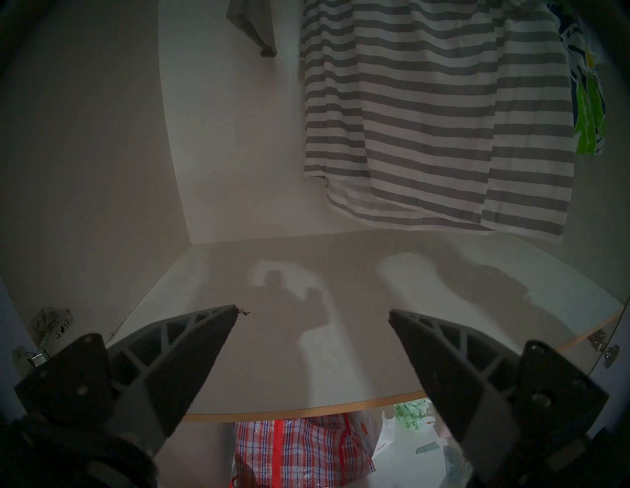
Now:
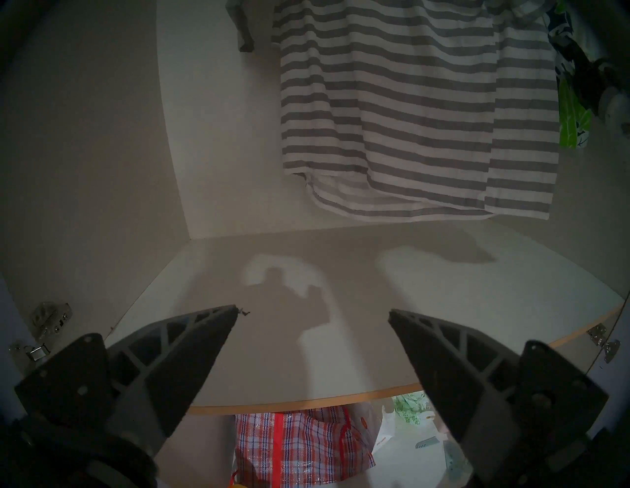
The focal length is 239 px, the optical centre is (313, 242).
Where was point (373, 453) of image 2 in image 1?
[373, 458]
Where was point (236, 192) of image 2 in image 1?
[237, 197]
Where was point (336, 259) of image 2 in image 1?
[336, 265]
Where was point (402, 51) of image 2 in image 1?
[402, 58]
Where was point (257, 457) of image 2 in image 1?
[256, 462]
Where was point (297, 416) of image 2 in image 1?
[297, 422]
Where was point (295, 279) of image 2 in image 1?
[296, 284]
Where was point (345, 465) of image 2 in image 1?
[345, 470]
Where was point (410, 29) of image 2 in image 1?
[409, 35]
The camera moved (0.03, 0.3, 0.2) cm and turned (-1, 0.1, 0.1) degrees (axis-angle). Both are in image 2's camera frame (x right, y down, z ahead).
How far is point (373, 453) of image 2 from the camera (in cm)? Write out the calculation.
Match in image 1: (373, 458)
Lens distortion: too large to triangulate
Estimated depth: about 76.4 cm
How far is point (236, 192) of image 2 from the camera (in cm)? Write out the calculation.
Match in image 1: (237, 197)
Lens distortion: small
Without the rotation = (237, 197) rotated by (1, -0.1, -0.1) degrees = (236, 193)
Parallax in y = 193 - 192 = 1 px, too small to triangulate
Estimated depth: about 64.8 cm
